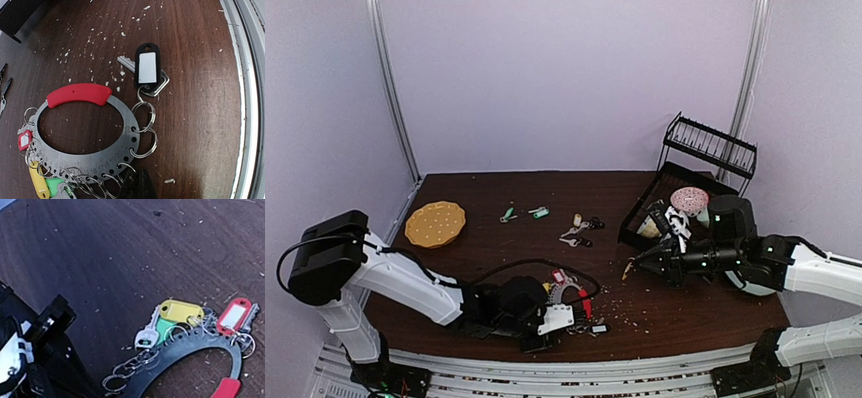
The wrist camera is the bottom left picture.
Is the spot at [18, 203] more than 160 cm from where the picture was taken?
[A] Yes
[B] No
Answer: B
